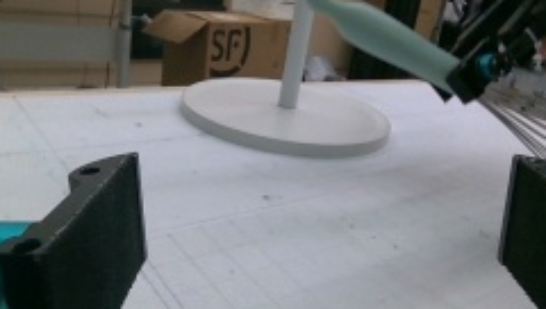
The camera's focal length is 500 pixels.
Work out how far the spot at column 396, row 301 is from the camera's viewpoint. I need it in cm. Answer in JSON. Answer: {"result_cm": 24.8}
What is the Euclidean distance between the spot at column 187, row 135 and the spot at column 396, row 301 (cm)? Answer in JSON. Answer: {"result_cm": 23.7}
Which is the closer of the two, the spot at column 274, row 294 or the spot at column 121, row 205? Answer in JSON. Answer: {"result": "spot at column 121, row 205"}
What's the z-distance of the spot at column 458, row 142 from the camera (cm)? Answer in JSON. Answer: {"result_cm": 51.7}
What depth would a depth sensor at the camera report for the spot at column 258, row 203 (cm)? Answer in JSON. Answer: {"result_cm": 32.4}
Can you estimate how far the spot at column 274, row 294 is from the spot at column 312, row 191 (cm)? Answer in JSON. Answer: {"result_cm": 12.5}
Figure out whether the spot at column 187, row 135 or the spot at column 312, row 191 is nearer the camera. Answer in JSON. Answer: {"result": "spot at column 312, row 191"}
